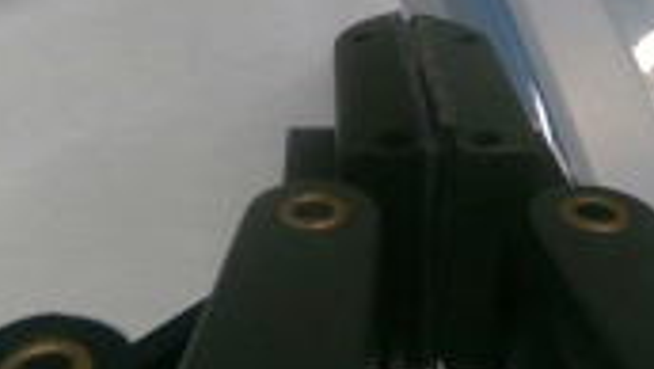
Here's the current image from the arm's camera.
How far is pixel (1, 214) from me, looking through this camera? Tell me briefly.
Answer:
Measured from the camera, pixel (1, 214) is 14.1cm away.
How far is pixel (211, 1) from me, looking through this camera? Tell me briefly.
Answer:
Measured from the camera, pixel (211, 1) is 16.1cm away.
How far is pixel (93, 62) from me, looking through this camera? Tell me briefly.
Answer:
Measured from the camera, pixel (93, 62) is 15.4cm away.
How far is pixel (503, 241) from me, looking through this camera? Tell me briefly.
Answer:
Measured from the camera, pixel (503, 241) is 8.5cm away.
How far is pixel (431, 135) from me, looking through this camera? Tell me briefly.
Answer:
Measured from the camera, pixel (431, 135) is 8.9cm away.
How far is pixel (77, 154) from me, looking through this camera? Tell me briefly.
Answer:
Measured from the camera, pixel (77, 154) is 14.6cm away.
